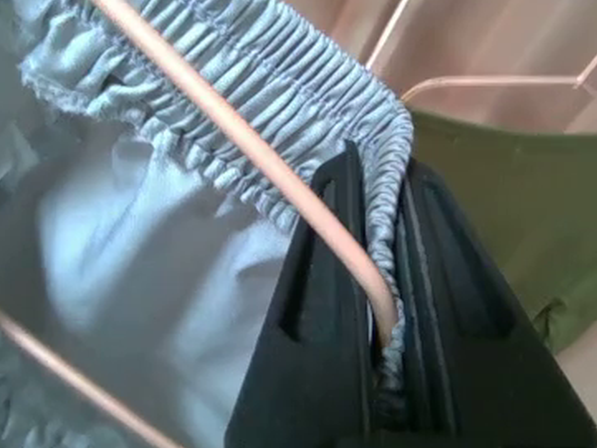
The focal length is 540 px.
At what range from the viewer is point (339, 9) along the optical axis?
748 millimetres

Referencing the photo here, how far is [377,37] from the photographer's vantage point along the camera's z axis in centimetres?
74.6

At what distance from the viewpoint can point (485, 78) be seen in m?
0.696

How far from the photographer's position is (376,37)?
0.747m

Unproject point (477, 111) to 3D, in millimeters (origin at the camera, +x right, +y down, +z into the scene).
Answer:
(250, -157, 726)

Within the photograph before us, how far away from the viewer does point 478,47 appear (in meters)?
0.675

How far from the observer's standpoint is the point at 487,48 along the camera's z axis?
2.204ft

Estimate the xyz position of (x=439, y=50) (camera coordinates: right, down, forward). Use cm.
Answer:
(19.0, -23.4, 69.9)

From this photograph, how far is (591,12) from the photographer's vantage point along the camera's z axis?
1.879 ft

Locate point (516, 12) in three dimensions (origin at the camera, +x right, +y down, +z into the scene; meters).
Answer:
(0.267, -0.259, 0.624)

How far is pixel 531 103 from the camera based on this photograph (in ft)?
2.209

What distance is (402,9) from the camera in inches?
27.28
